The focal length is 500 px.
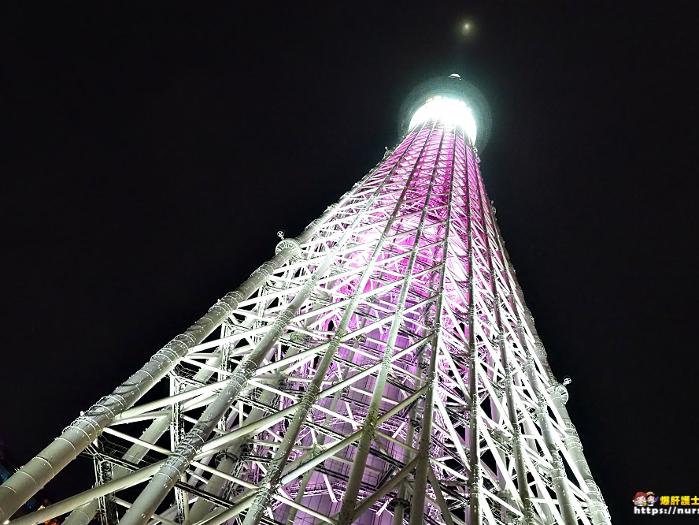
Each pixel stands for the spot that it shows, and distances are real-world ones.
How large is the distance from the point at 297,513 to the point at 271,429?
3.28 metres

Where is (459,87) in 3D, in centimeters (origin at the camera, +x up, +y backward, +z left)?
(1717, -4900, -1083)

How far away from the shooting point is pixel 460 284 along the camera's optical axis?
20726mm

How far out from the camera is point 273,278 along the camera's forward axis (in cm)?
1716

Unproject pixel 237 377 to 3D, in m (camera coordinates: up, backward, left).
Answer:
(-2.45, -10.75, 2.38)

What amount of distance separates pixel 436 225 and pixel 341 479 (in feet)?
44.2

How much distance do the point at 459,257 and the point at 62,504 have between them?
1816 centimetres

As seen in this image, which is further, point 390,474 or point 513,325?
point 513,325

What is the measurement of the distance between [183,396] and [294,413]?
7.64 ft

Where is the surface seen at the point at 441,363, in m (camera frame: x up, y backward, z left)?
(-3.80, -18.70, -3.45)

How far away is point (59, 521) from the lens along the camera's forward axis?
56178 mm

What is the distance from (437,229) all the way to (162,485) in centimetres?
2124

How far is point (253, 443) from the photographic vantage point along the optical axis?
13.0m

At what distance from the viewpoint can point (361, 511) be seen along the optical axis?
331 inches

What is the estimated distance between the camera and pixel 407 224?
2702cm

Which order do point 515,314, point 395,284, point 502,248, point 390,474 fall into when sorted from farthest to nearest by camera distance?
point 502,248 → point 515,314 → point 395,284 → point 390,474

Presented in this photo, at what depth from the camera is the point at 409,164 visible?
110 feet

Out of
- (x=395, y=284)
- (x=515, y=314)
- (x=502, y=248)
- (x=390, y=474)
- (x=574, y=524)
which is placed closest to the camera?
(x=574, y=524)

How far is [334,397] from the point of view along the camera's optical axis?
14.8m

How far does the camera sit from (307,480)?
460 inches

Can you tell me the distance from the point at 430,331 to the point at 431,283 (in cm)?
509

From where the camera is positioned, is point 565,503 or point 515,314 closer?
point 565,503

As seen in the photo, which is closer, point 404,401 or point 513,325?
point 404,401
